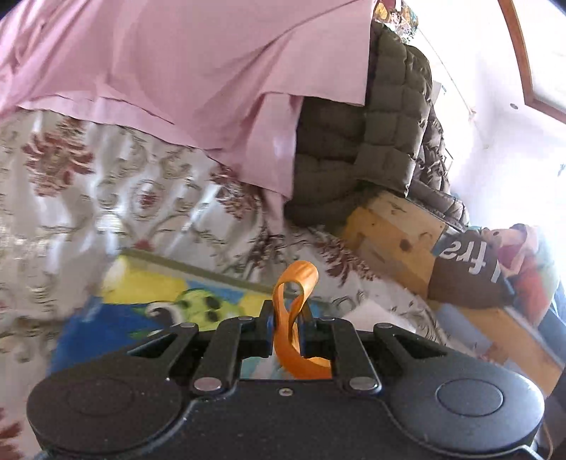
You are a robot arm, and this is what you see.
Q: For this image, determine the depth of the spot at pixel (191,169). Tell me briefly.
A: Maybe 463 mm.
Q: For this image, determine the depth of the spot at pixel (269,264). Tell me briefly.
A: Maybe 521 mm.
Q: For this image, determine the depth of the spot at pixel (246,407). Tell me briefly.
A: Maybe 53 mm.
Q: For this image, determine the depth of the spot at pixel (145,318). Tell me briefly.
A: Maybe 290 mm.
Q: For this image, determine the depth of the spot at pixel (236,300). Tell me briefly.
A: Maybe 385 mm.
